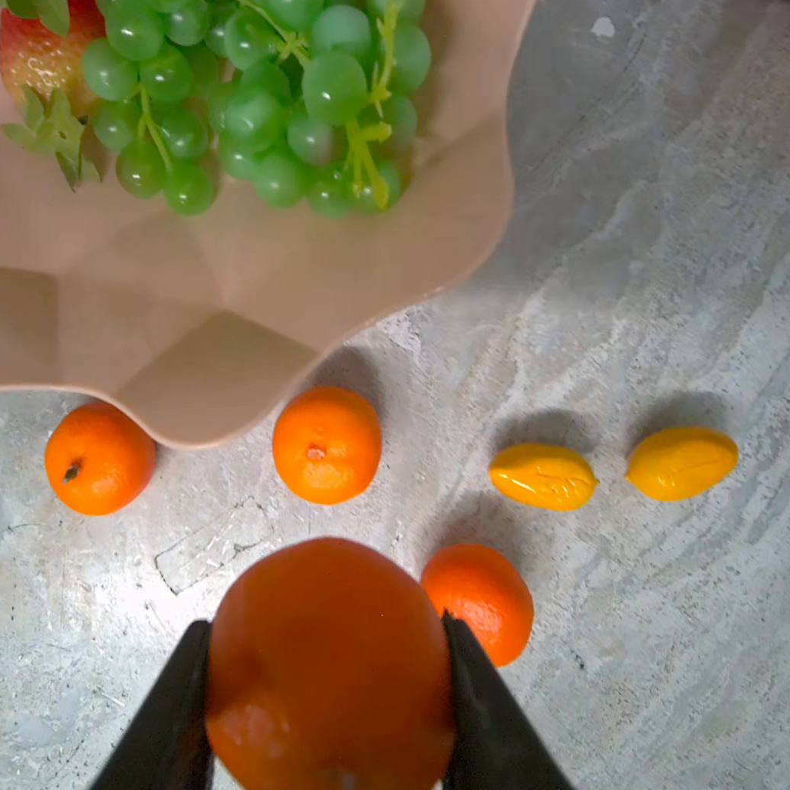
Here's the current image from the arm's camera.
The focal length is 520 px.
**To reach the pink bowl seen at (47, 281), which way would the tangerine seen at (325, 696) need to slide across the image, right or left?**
Left

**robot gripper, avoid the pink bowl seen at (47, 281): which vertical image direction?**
Down

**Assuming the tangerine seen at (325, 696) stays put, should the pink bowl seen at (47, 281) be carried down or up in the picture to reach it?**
Down

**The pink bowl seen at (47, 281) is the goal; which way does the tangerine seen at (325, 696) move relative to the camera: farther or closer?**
Farther

